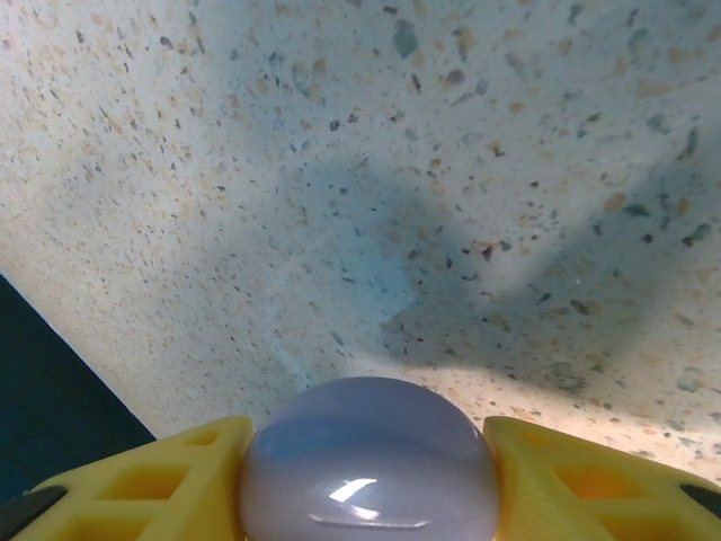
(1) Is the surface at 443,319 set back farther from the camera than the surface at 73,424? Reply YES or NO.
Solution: NO.
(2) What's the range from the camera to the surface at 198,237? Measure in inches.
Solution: 5.6 in.
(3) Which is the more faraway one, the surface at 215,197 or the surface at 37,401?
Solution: The surface at 37,401.
